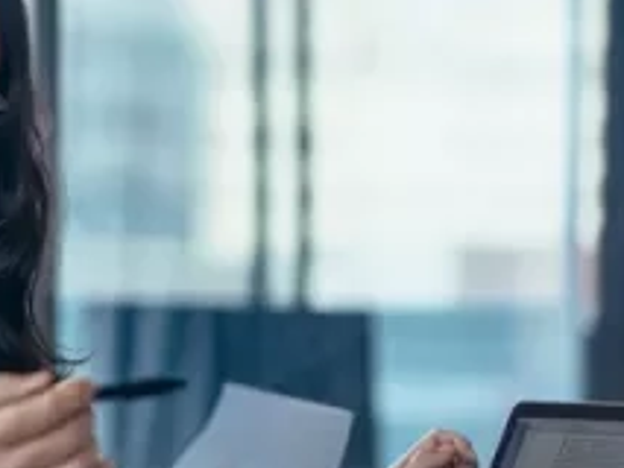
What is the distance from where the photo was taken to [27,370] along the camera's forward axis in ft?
7.70

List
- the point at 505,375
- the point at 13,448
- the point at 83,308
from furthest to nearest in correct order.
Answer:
the point at 505,375 > the point at 83,308 > the point at 13,448

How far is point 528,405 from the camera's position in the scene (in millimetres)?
2298

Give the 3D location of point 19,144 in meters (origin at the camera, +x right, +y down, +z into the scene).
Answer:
(-0.26, -0.08, 2.31)

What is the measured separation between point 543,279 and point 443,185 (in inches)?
7.0

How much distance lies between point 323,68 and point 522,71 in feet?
0.95

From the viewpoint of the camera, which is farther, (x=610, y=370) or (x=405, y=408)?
(x=610, y=370)

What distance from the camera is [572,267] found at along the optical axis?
3.52 metres

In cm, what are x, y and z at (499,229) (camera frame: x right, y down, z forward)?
(24, -1, 345)

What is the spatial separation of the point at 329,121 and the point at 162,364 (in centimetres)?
67

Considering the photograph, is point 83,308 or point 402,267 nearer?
point 83,308

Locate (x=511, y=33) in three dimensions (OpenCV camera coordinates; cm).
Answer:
(26, -27, 355)

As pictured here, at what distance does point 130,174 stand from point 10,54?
0.77 metres

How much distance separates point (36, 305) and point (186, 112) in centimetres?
92

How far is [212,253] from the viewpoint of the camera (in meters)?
3.22

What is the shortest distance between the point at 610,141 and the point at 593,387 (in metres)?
0.38

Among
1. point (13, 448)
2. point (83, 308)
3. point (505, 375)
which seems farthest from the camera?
point (505, 375)

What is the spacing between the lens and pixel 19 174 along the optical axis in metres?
2.32

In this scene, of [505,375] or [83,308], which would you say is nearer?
[83,308]

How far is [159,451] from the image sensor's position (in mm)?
2247

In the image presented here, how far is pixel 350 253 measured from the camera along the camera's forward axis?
334 cm

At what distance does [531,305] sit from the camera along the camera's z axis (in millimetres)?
3401

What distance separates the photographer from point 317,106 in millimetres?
3421
